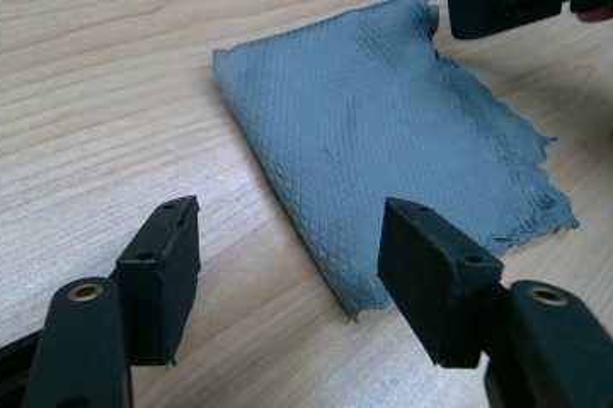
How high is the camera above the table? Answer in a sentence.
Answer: It's 4.4 inches up.
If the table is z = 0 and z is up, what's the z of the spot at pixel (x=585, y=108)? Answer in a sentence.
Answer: It's 0.0 inches up.
